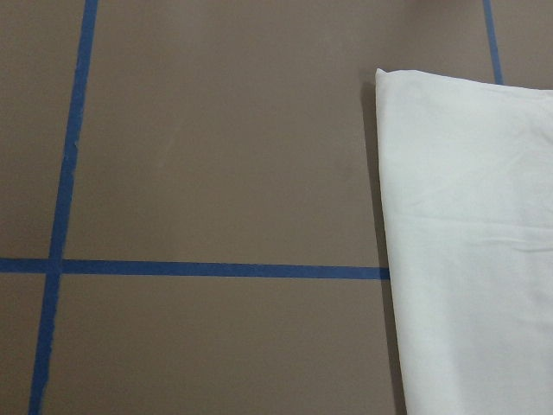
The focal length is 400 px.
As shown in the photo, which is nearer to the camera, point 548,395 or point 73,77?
point 73,77

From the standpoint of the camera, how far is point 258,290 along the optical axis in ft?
1.004

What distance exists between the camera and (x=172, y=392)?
27.6 cm

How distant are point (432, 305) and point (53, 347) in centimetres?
28.4

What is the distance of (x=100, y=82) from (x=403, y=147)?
10.29 inches

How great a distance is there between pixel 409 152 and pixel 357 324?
0.160m

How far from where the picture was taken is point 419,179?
35.9cm

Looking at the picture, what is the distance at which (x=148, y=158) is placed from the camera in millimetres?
311

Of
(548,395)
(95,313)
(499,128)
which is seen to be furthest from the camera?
(499,128)

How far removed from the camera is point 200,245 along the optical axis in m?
0.304

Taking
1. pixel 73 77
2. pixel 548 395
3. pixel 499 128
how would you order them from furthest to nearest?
pixel 499 128 → pixel 548 395 → pixel 73 77

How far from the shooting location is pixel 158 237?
299 millimetres

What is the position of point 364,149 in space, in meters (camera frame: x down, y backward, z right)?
(-0.054, -0.357, 0.078)

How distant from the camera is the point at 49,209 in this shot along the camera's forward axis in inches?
11.27

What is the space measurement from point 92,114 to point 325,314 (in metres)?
0.237

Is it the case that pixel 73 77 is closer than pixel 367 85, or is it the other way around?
pixel 73 77

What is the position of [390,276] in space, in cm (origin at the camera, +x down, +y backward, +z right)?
(5.4, -33.0, 9.4)

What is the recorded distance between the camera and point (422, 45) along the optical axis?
40.2 centimetres

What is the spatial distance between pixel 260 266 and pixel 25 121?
206mm

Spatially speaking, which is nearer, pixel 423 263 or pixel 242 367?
pixel 242 367

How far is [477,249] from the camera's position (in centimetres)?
35.5

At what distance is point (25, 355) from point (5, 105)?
7.08 inches

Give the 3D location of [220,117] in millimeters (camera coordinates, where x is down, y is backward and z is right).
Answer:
(-77, -333, -47)
